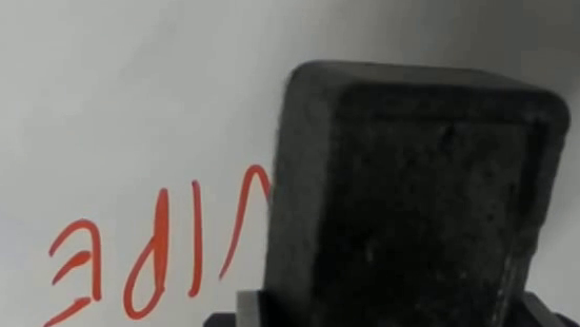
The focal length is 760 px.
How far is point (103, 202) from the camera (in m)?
0.230
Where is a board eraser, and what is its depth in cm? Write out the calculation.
Pixel: (417, 148)
Opposite edges: (268, 239), (512, 299)
Size in pixels = sqrt((512 - 268)^2 + (299 - 239)^2) = 251 px
Actual size ≈ 5.0 cm
Depth = focal length * actual size / size in pixels = 760 * 5.0 / 251 = 15.1 cm
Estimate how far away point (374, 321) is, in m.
0.147
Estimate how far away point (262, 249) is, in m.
0.243
